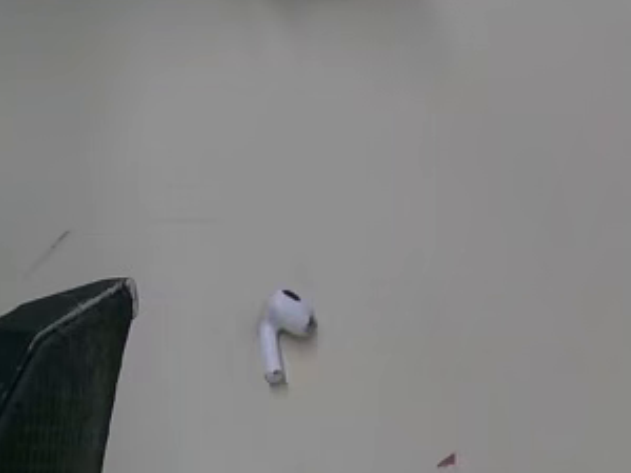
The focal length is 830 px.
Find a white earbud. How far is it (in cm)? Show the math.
Position in the image: (291, 314)
Edges: (263, 364), (301, 299)
Apparent size = √((301 − 263)² + (364 − 299)²) = 75 px
Actual size ≈ 2.4 cm
Depth = focal length × actual size ÷ apparent size = 830 × 2.4 ÷ 75 = 26.6 cm
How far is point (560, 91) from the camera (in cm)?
33.9
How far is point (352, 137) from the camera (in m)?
0.319
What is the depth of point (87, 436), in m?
0.087
